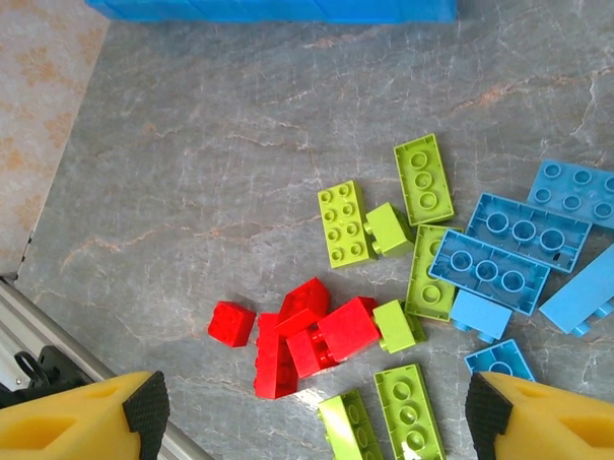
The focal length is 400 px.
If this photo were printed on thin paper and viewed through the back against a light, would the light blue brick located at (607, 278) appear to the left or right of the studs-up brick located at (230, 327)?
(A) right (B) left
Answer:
B
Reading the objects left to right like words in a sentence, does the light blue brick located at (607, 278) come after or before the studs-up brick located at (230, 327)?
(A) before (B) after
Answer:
B
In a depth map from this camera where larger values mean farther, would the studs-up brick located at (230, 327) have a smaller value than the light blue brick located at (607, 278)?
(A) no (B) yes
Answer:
A
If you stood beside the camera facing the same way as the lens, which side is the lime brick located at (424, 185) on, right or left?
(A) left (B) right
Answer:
B
